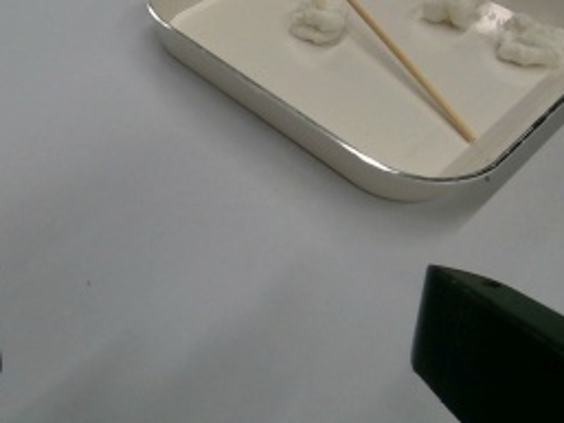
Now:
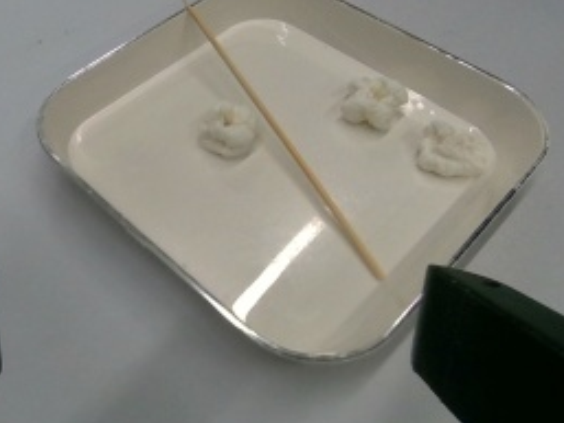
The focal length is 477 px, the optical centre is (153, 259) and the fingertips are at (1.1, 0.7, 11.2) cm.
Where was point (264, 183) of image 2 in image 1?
[354, 65]
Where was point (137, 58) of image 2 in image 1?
out of view
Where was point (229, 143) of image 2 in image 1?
[322, 27]
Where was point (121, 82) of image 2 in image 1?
out of view
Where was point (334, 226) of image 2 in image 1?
[425, 101]
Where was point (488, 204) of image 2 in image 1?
out of view
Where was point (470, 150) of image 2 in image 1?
[552, 38]
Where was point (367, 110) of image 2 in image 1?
[451, 5]
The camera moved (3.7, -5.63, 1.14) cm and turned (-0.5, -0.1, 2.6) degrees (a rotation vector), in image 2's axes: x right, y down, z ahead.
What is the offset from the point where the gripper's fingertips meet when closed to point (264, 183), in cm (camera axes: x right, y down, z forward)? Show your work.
Same point in image 1: (354, 65)
Lens distortion: small
With the camera's turn undone = (354, 65) rotated by (0.5, 0.1, -2.6) degrees = (347, 51)
Disparity in y = 51 - 183 = -132 px
Pixels from centre = 51 - 259 = -208 px
Depth = (focal length * move down - pixels from centre * move ahead) / disparity = (477 * (-5.63) - (-208) * 1.14) / (-132) = (-2685.51 - (-237.12)) / (-132) = -2448.39 / (-132) = 18.5 cm
Right of the camera = (x - centre x) * depth / focal length = (264 - 153) * 18.5 / 477 = 4.3 cm
Down from the camera = (y - centre y) * depth / focal length = (183 - 259) * 18.5 / 477 = -2.9 cm
From the fingertips = (right, down, depth) - fingertips = (4.3, -2.9, 18.5) - (1.1, 0.7, 11.2) = (3.2, -3.6, 7.3) cm
If I closed now, would that point be between the fingertips? no
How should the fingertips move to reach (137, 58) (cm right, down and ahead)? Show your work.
Same point in image 1: out of view, so can't triangulate
Depth ~ 20.5 cm
Right of the camera = (x - centre x) * depth / focal length = (137 - 153) * 20.5 / 477 = -0.7 cm
Down from the camera = (y - centre y) * depth / focal length = (58 - 259) * 20.5 / 477 = -8.6 cm
From the fingertips = (right, down, depth) - fingertips = (-0.7, -8.6, 20.5) - (1.1, 0.7, 11.2) = (-1.8, -9.3, 9.3) cm
If I closed now, would that point be between the fingertips? no
